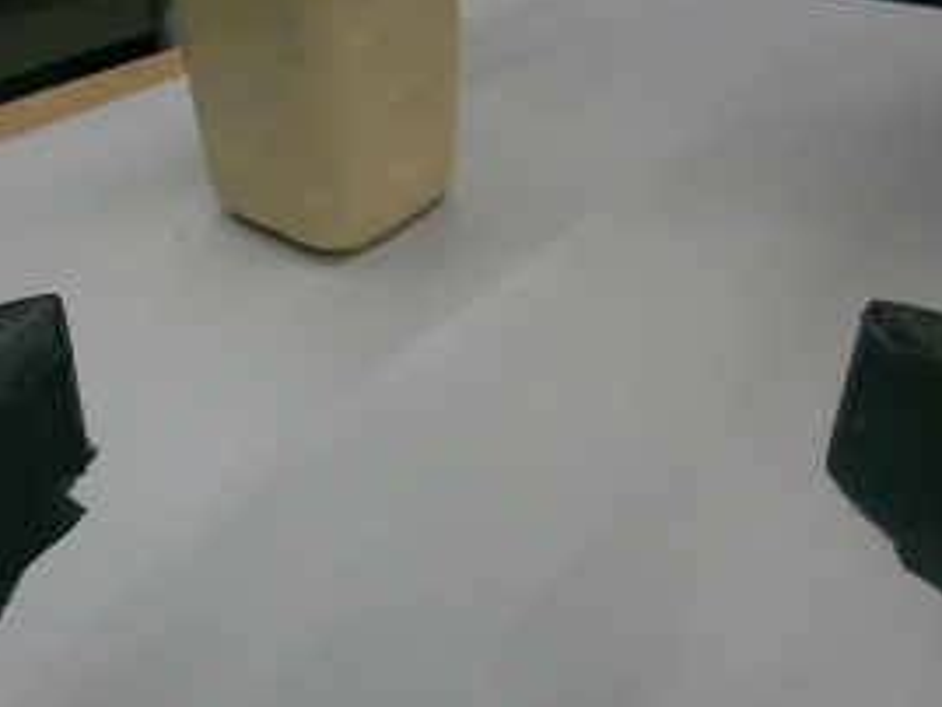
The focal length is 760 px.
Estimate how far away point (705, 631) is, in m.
0.171
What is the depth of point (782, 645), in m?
0.168
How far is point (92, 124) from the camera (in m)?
0.393
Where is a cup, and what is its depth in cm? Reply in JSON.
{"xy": [320, 82], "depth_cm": 23.9}
